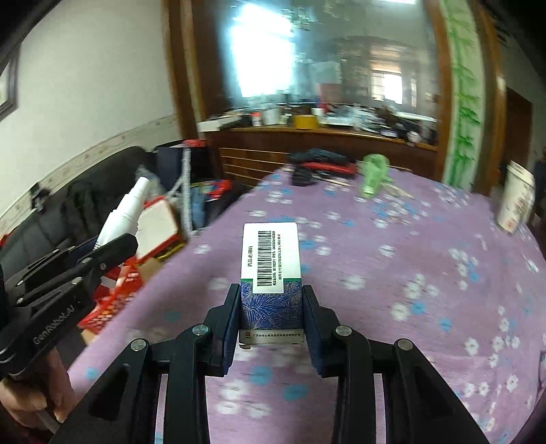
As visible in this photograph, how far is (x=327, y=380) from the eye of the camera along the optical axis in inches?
6.63

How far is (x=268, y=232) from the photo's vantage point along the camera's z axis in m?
0.128

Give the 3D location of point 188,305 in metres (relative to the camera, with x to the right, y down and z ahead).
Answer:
(-0.110, 0.095, 0.261)

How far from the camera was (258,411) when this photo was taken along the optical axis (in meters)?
0.150

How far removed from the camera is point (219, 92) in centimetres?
104.1

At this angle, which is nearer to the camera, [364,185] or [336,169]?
[364,185]

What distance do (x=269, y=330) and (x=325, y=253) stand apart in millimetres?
233

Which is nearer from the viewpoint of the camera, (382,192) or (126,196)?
(126,196)

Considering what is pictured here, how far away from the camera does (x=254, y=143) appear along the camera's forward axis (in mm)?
940

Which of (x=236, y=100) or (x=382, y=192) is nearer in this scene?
(x=382, y=192)

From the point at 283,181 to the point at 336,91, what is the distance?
1.985 ft

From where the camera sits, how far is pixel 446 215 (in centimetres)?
35.9

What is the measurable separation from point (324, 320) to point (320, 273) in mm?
212

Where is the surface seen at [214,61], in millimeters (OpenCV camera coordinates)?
(-329, -1053, 909)

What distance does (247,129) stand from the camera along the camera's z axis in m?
0.898

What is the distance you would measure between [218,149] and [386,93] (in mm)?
943

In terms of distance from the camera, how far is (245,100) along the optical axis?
103.6cm

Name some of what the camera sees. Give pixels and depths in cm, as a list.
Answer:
- small medicine box (270, 270): 11.5 cm
- bottle (126, 212): 13.9 cm
